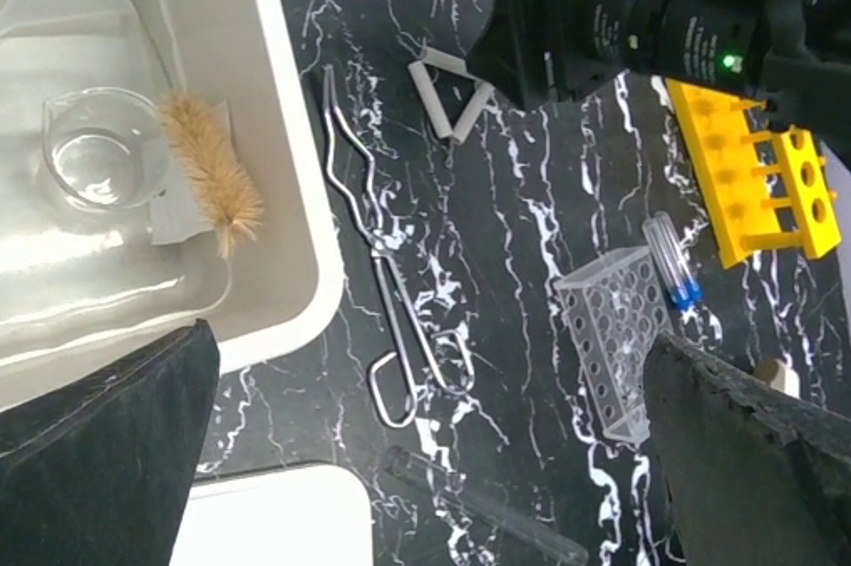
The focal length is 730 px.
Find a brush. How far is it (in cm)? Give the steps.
Pixel: (200, 141)
Endpoints: (188, 180), (237, 157)
Apparent size = sqrt((237 - 188)^2 + (180 - 157)^2) = 54 px
Physical size ≈ 2.3 cm
Depth = focal length * physical size / apparent size = 730 * 2.3 / 54 = 31.1 cm
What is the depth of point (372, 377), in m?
0.47
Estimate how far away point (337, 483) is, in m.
0.44
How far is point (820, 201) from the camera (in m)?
0.59
